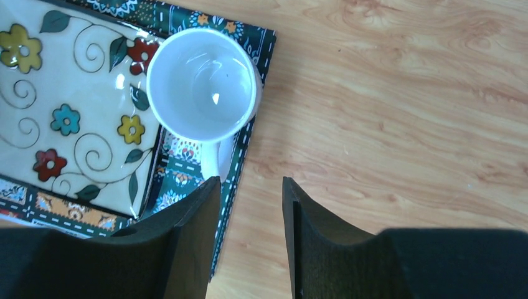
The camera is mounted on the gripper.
Q: Left or right of the gripper: the square flowered plate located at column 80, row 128?
A: left
Q: Is the placemat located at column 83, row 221 less than 70 centimetres away from the gripper tips or not?
A: yes
Q: How far to go forward till I'm level with the square flowered plate?
A: 13.2 centimetres
